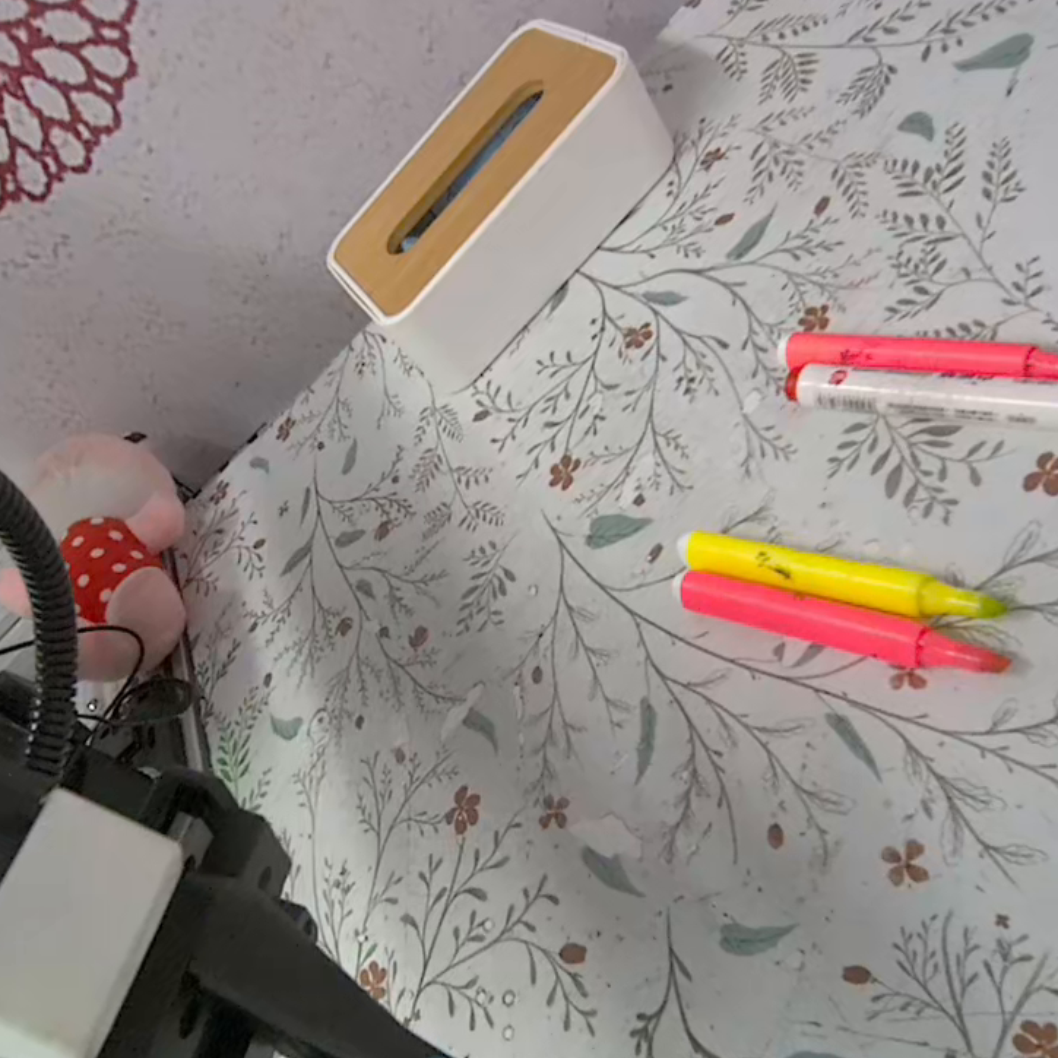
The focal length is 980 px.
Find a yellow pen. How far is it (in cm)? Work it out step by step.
Pixel: (870, 585)
Edges: (683, 549), (1002, 613)
Size in the image = √((1002 − 683)² + (613 − 549)²) = 325 px
Actual size ≈ 11.4 cm
Depth = focal length × actual size / size in the image = 980 × 11.4 / 325 = 34.4 cm
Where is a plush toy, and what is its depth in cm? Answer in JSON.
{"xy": [101, 488], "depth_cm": 64.1}
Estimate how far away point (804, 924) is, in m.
0.319
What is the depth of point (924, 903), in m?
0.300
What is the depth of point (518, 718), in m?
0.430
